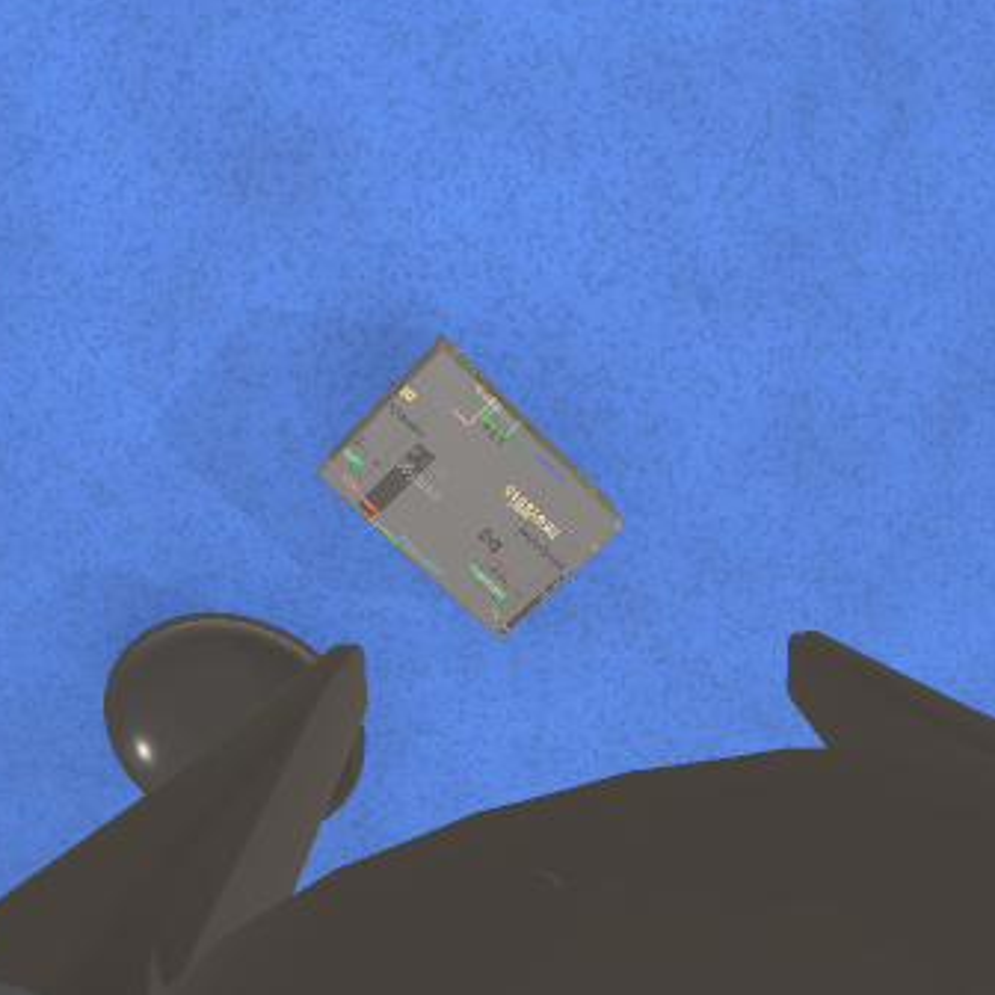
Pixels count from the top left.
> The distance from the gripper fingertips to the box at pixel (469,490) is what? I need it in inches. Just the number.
4.7
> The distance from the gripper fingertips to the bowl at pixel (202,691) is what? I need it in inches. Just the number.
7.9
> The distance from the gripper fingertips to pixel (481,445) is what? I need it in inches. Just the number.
4.7
